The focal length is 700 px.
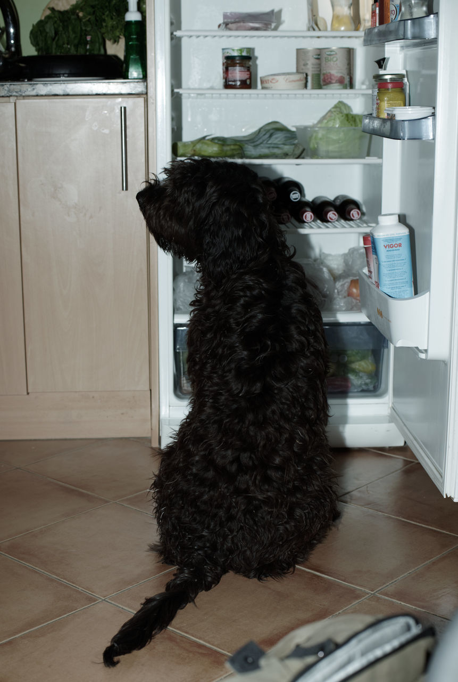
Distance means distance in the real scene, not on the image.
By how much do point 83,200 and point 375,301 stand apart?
1.26m

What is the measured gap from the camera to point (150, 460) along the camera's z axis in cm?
275

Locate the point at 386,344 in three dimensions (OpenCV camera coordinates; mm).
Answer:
(638, 14, 2836)

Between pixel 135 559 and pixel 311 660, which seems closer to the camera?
pixel 311 660

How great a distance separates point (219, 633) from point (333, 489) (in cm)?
53

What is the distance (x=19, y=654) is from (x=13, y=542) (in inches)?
22.2

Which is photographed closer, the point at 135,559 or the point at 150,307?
the point at 135,559

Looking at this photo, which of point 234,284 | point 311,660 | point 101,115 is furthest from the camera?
point 101,115

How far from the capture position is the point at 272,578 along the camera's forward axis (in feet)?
6.28

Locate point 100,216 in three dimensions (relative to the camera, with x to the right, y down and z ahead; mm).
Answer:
(-504, -487, 2754)

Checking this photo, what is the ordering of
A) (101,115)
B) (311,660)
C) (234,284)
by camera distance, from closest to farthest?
(311,660) < (234,284) < (101,115)

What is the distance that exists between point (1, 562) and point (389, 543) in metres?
1.13

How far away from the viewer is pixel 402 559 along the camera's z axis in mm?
2004

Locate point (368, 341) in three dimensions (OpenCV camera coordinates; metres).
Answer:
(0.56, 0.00, 2.84)

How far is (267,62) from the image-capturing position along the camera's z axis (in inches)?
116

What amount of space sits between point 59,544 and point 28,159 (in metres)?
1.46

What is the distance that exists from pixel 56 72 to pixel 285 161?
0.95 metres

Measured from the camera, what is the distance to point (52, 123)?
2674 millimetres

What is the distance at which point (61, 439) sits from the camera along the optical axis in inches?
117

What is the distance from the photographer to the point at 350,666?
76 cm

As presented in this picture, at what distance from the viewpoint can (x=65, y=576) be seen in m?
1.93

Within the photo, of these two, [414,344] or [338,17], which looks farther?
[338,17]

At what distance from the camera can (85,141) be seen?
2684mm
